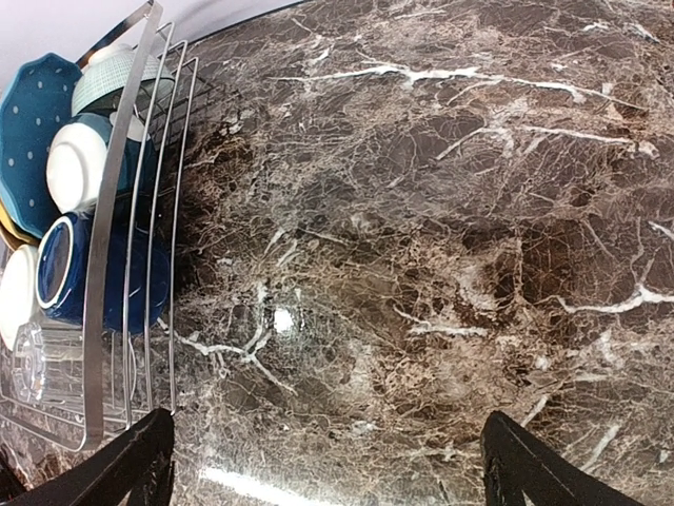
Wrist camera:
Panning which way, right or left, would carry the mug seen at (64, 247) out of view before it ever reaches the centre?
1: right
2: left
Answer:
1
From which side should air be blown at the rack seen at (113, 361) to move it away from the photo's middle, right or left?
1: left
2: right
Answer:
2
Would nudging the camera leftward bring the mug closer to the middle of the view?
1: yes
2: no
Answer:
1
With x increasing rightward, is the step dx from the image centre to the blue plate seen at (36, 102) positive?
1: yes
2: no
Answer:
2
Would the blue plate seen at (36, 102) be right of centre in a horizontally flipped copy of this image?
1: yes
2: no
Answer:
1
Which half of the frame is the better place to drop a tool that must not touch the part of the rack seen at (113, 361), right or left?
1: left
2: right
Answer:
2
